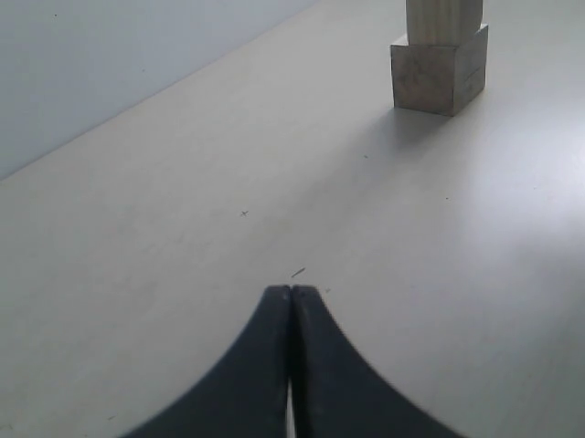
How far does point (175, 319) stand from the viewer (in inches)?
13.20

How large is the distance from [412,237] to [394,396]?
291mm

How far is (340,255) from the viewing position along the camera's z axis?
0.351 metres

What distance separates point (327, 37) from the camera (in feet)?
2.486

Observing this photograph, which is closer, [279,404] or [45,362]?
[279,404]

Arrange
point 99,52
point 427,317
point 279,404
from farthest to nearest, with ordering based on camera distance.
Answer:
point 99,52 > point 427,317 > point 279,404

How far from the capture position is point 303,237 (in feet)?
1.237

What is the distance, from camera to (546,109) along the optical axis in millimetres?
452

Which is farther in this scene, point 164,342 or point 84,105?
point 84,105

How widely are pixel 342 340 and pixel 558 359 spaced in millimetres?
226

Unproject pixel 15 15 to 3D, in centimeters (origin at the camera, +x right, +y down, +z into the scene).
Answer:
(-33.2, -22.1, 54.6)

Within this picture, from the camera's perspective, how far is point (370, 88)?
57.2cm

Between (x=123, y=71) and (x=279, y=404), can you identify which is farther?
(x=123, y=71)

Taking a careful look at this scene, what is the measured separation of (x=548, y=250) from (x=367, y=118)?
0.254 meters

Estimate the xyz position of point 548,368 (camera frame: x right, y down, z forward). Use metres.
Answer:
(0.142, 0.094, 0.251)

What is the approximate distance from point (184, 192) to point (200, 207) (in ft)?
0.132

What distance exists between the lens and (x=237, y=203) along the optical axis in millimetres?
436

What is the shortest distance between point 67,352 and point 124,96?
0.448 metres

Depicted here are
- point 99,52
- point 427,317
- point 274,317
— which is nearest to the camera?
point 274,317

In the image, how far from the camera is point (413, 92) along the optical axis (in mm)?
491

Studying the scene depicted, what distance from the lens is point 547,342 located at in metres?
0.262

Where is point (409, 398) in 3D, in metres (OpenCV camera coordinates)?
(0.066, 0.111, 0.253)

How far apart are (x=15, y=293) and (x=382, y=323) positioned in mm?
319
